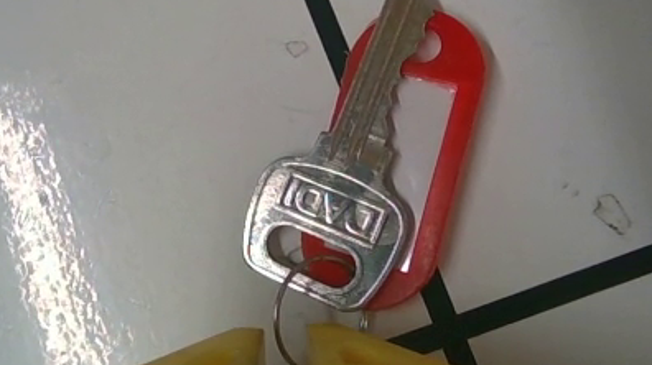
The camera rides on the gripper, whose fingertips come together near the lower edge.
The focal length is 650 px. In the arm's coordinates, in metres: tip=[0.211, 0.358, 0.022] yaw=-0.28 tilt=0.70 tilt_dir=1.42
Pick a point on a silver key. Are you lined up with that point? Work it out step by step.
Silver key: pixel (358, 152)
Where the gripper would land if lowered straight down: (291, 350)
Error right in the picture ≈ 0.012 m
Error up in the picture ≈ 0.031 m
Picture right, in the arm's axes = (cos(yaw), sin(yaw)) = (cos(-0.28), sin(-0.28)) = (0.961, -0.276)
Picture up, in the arm's axes = (-sin(yaw), cos(yaw)) = (0.276, 0.961)
Move = error right × picture right + error up × picture up = 0.012 × (0.961, -0.276) + 0.031 × (0.276, 0.961) = (0.020, 0.026) m
New position = tip + move = (0.211, 0.358) + (0.020, 0.026) = (0.231, 0.384) m
Length of the move = √(0.020² + 0.026²) = 0.033 m
Lined up (within 0.02 m)? 0.033 ≥ 0.02, so no
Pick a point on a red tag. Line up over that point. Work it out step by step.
Red tag: pixel (456, 106)
Where the gripper would land if lowered straight down: (291, 350)
Error right in the picture ≈ 0.029 m
Error up in the picture ≈ 0.037 m
Picture right, in the arm's axes = (cos(yaw), sin(yaw)) = (cos(-0.28), sin(-0.28)) = (0.961, -0.276)
Picture up, in the arm's axes = (-sin(yaw), cos(yaw)) = (0.276, 0.961)
Move = error right × picture right + error up × picture up = 0.029 × (0.961, -0.276) + 0.037 × (0.276, 0.961) = (0.038, 0.028) m
New position = tip + move = (0.211, 0.358) + (0.038, 0.028) = (0.249, 0.386) m
Length of the move = √(0.038² + 0.028²) = 0.047 m
Lined up to begin with (within 0.02 m)? 0.047 ≥ 0.02, so no
